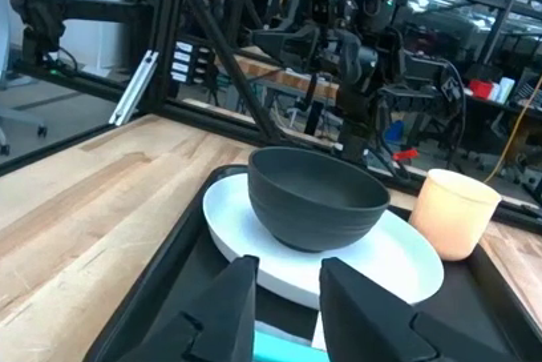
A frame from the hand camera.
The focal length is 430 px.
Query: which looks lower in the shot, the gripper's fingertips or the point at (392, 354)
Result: the point at (392, 354)
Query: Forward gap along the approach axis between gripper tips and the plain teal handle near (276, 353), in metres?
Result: 0.157m
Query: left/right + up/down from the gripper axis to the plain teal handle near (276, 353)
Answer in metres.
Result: 0.005m to the right; 0.148m down
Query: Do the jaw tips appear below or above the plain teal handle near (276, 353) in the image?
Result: above
